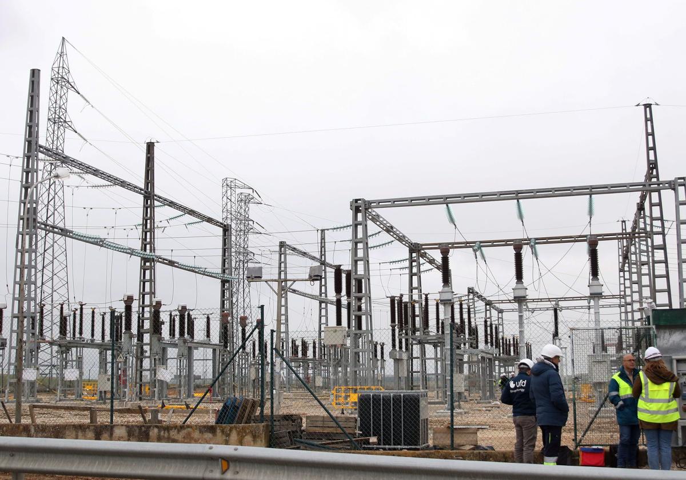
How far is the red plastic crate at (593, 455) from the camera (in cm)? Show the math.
Edges: (579, 456), (605, 456)
True size ≈ 30.4 cm
Size in pixels = 605 − 579 = 26 px
Focal length ≈ 770 px
Depth = focal length × true size / size in pixels = 770 × 30.4 / 26 = 900.3 cm
